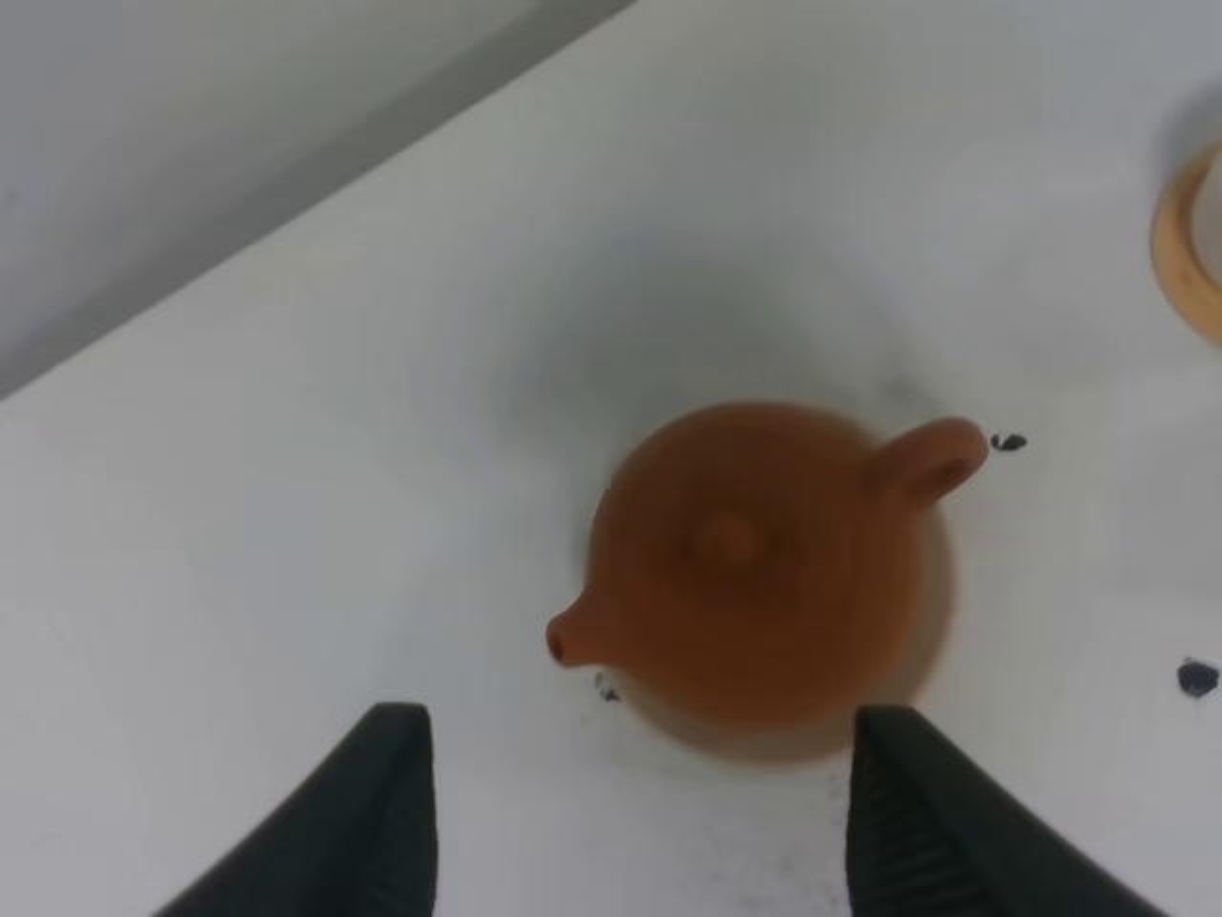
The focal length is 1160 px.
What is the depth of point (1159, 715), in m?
0.32
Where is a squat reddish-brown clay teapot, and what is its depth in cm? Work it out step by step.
Pixel: (764, 564)
Endpoints: (611, 479), (917, 606)
Span in the image = sqrt((917 - 611)^2 + (606 - 479)^2) = 331 px
Physical span ≈ 10.3 cm
Distance = focal length * physical span / span in the image = 1160 * 10.3 / 331 = 36.1 cm
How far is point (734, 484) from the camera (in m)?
0.37
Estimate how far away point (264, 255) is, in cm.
44.8
